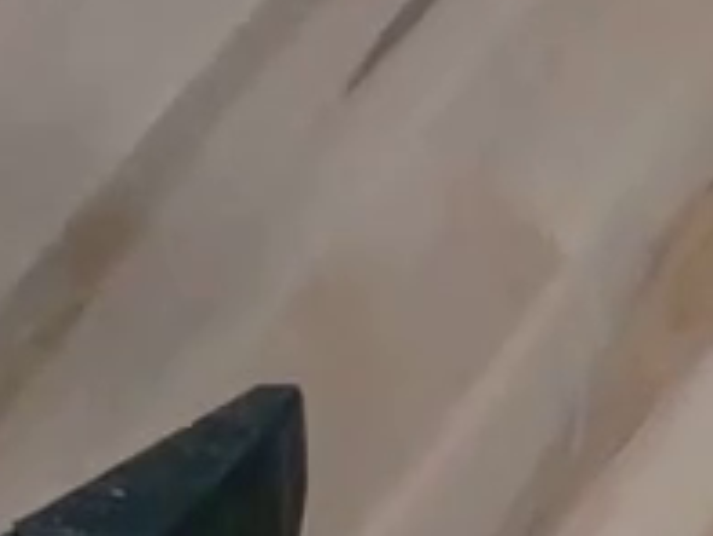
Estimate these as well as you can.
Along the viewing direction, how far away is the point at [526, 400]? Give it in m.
0.262 m
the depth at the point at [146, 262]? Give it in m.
0.241 m
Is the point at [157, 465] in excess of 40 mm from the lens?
yep
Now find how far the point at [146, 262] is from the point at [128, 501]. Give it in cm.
16.4 cm
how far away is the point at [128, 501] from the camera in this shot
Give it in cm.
8.0 cm
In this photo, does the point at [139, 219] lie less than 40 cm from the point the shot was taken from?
yep
